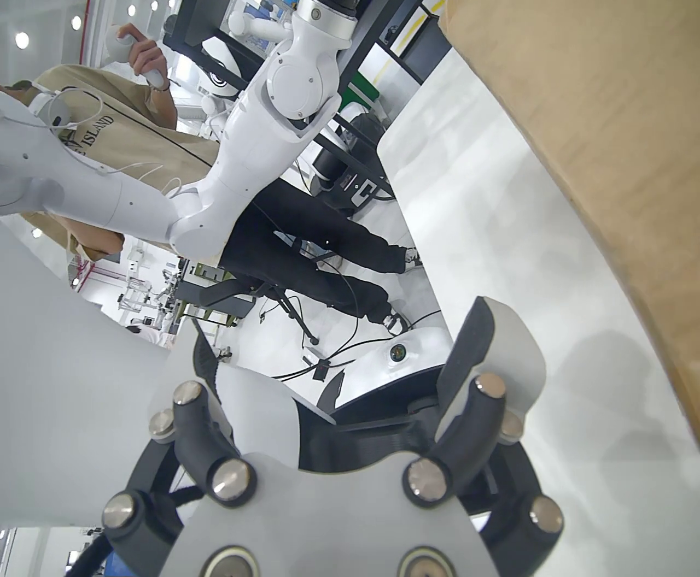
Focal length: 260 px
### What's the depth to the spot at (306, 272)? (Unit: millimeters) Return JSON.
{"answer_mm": 857}

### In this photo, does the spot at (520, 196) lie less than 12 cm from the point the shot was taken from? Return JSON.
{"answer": false}

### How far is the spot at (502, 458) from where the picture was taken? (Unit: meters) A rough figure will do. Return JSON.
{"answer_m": 0.07}

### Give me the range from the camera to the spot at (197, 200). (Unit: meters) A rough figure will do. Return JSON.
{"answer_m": 0.44}

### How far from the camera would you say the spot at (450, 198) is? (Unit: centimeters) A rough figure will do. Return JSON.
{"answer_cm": 34}

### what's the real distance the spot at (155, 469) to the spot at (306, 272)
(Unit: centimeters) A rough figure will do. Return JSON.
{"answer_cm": 79}

